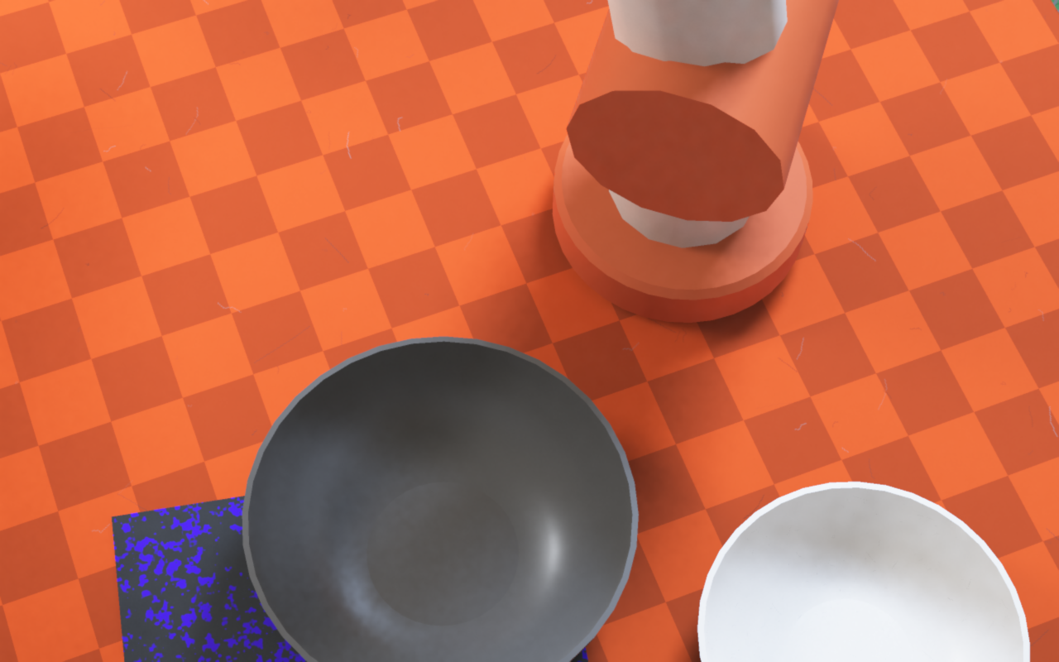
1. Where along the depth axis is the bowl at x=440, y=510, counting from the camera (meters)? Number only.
1.004
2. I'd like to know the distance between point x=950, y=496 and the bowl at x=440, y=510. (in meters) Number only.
0.269
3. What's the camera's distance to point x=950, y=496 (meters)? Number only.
1.019
